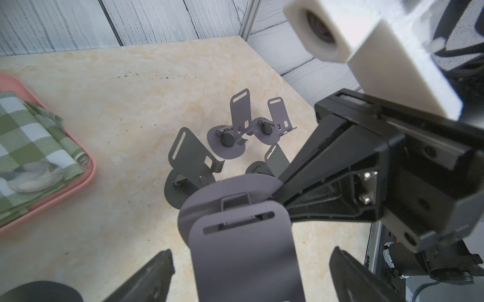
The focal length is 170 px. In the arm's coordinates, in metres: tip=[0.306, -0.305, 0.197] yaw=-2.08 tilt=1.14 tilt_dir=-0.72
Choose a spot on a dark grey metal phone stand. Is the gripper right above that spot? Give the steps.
Dark grey metal phone stand: at (190, 175)
Where the gripper would land: (193, 277)
Offset right in the picture ≈ -0.034 m
Offset up in the picture ≈ 0.099 m
Picture right, in the arm's axes = (cos(yaw), sin(yaw)) = (cos(-2.08), sin(-2.08)) = (-0.487, -0.873)
Picture up, in the arm's axes = (-sin(yaw), cos(yaw)) = (0.873, -0.487)
Move = offset right · picture right + offset up · picture up = -0.034 · (-0.487, -0.873) + 0.099 · (0.873, -0.487) = (0.103, -0.019) m
Goal = tip + move = (0.306, -0.305) + (0.103, -0.019) = (0.409, -0.324) m
Distance to move = √(0.103² + (-0.019)²) = 0.105 m
Lined up (within 0.02 m)? 0.105 ≥ 0.02, so no
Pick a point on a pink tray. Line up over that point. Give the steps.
Pink tray: at (83, 180)
Where the gripper would land: (193, 277)
Offset right in the picture ≈ -0.165 m
Offset up in the picture ≈ 0.099 m
Picture right, in the arm's axes = (cos(yaw), sin(yaw)) = (cos(-2.08), sin(-2.08)) = (-0.487, -0.873)
Picture up, in the arm's axes = (-sin(yaw), cos(yaw)) = (0.873, -0.487)
Move = offset right · picture right + offset up · picture up = -0.165 · (-0.487, -0.873) + 0.099 · (0.873, -0.487) = (0.167, 0.096) m
Goal = tip + move = (0.306, -0.305) + (0.167, 0.096) = (0.473, -0.209) m
Distance to move = √(0.167² + 0.096²) = 0.193 m
Already lined up (within 0.02 m)? 0.193 ≥ 0.02, so no
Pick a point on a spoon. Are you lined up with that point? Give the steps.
Spoon: at (48, 172)
Where the gripper would land: (193, 277)
Offset right in the picture ≈ -0.191 m
Offset up in the picture ≈ 0.092 m
Picture right, in the arm's axes = (cos(yaw), sin(yaw)) = (cos(-2.08), sin(-2.08)) = (-0.487, -0.873)
Picture up, in the arm's axes = (-sin(yaw), cos(yaw)) = (0.873, -0.487)
Move = offset right · picture right + offset up · picture up = -0.191 · (-0.487, -0.873) + 0.092 · (0.873, -0.487) = (0.173, 0.122) m
Goal = tip + move = (0.306, -0.305) + (0.173, 0.122) = (0.479, -0.183) m
Distance to move = √(0.173² + 0.122²) = 0.212 m
Lined up (within 0.02 m)? 0.212 ≥ 0.02, so no
